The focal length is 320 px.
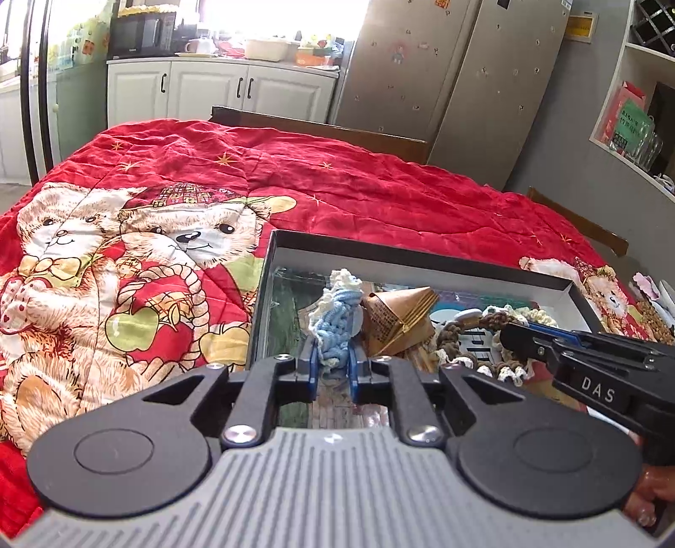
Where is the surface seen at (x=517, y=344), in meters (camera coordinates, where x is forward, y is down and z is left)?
(0.183, 0.052, -0.124)

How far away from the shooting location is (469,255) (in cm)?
32.6

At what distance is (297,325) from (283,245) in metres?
0.06

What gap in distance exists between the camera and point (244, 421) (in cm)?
6.3

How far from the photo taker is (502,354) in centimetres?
20.4

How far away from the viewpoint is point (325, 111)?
1.48m

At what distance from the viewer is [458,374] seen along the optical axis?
0.09 m

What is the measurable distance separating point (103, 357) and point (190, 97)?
1.70m

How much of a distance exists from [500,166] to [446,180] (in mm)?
1095

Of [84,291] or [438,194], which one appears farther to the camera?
[438,194]

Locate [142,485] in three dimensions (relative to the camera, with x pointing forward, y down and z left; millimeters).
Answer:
(37, 38, 34)

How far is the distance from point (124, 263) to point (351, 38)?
133.1cm

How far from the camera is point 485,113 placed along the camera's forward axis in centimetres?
116.2

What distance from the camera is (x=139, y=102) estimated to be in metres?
1.35

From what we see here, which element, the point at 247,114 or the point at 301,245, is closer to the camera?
the point at 301,245

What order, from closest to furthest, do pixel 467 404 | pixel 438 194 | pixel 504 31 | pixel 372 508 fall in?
pixel 372 508
pixel 467 404
pixel 438 194
pixel 504 31

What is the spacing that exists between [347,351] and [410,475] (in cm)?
8.3

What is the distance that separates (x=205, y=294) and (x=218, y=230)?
2.91 inches

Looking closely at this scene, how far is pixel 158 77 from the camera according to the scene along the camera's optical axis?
1278 mm

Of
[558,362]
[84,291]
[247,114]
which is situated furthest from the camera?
[247,114]

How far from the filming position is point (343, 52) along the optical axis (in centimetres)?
133.5

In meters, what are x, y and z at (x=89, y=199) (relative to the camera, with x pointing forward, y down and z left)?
(0.246, -0.071, 0.252)

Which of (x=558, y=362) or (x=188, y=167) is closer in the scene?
(x=558, y=362)
